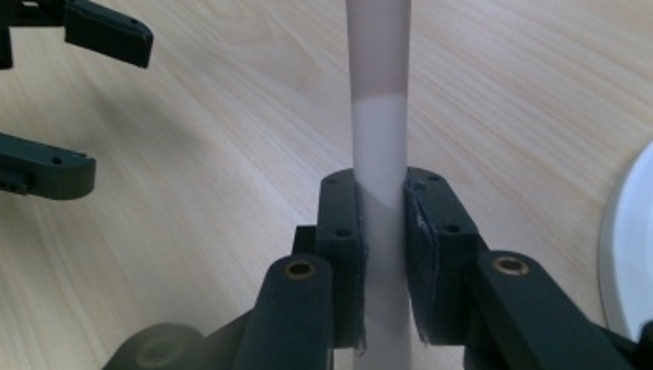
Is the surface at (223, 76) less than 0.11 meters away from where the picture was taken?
no
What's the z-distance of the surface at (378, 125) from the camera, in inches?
It's 3.5 inches away.
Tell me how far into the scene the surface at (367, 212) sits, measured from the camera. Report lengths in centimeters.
The camera is 9.3 centimeters from the surface at (367, 212).
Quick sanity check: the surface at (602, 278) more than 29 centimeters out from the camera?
no
